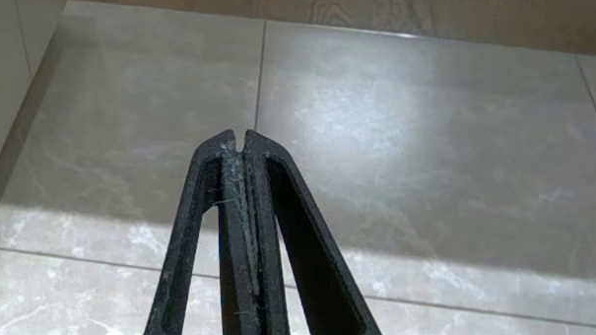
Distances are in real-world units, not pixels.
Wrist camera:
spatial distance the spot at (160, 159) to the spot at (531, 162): 24.5 inches.
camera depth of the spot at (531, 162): 45.8 inches.
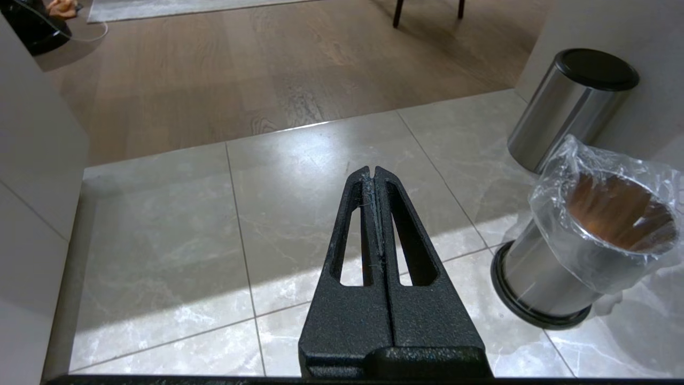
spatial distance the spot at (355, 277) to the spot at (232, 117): 30.2 inches.
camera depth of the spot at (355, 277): 32.5 inches.
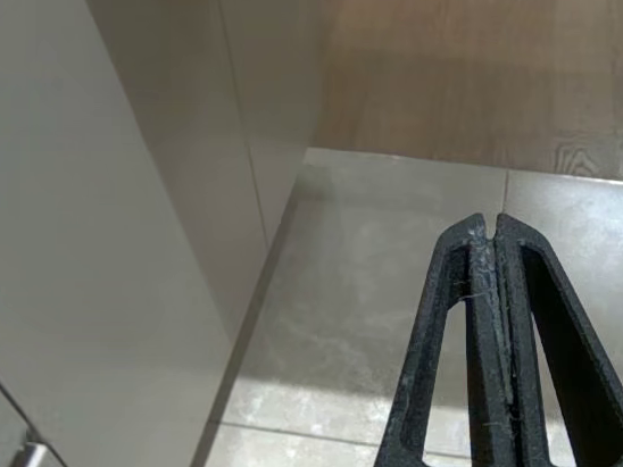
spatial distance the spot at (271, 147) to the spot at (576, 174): 25.0 inches.
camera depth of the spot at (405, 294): 48.0 inches.
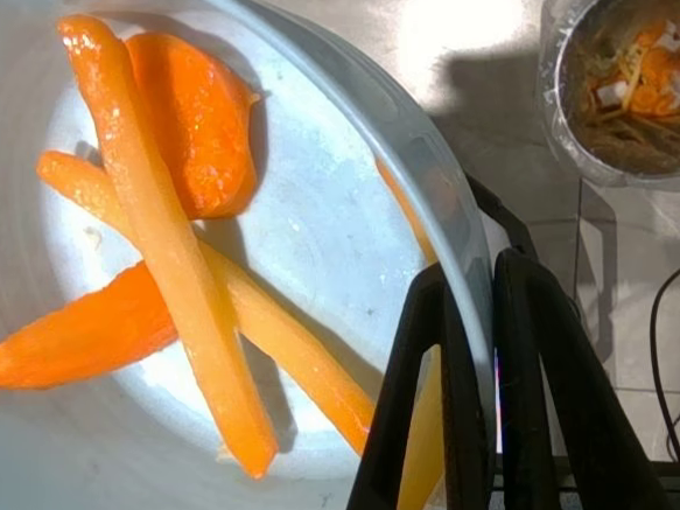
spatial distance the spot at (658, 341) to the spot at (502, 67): 18.0 inches.
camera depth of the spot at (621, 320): 42.2 inches.
